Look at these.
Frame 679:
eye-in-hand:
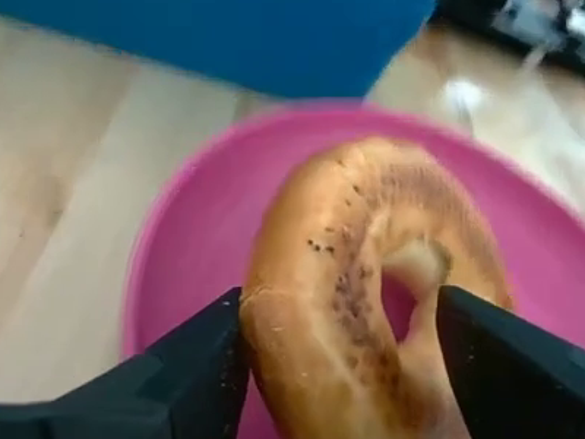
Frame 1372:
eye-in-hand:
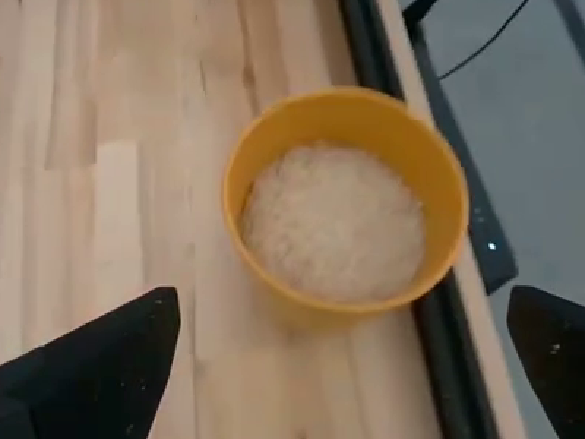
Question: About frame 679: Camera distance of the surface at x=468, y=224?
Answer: 13.5 cm

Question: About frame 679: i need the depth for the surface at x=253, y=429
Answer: 12.0 cm

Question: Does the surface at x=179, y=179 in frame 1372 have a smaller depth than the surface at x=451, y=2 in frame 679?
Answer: Yes

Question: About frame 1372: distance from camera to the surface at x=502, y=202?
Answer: 115.1 cm

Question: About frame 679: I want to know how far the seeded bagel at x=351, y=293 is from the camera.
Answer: 9.5 cm

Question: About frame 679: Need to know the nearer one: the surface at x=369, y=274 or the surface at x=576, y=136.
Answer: The surface at x=369, y=274

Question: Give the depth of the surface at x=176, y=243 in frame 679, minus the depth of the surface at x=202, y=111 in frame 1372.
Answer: -14.7 cm

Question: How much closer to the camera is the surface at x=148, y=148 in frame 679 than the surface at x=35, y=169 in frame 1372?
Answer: 7.8 cm

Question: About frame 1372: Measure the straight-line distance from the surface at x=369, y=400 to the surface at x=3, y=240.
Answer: 19.7 cm

